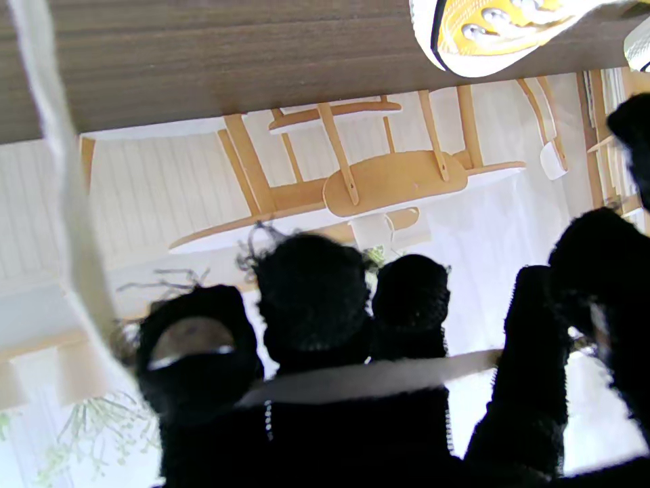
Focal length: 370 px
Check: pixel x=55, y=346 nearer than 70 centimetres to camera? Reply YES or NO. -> YES.
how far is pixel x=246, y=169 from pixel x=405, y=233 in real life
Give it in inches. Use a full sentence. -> A string stretched from pixel x=405, y=233 to pixel x=246, y=169 would measure 7.1 inches.
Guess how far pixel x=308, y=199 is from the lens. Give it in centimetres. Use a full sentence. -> Pixel x=308, y=199 is at a depth of 37.9 centimetres.
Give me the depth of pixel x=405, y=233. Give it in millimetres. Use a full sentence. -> Seen from the camera, pixel x=405, y=233 lies at a depth of 403 millimetres.
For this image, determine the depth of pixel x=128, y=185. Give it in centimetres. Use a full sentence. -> The camera sees pixel x=128, y=185 at a depth of 35.3 centimetres.
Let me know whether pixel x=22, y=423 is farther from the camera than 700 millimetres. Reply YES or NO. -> NO.
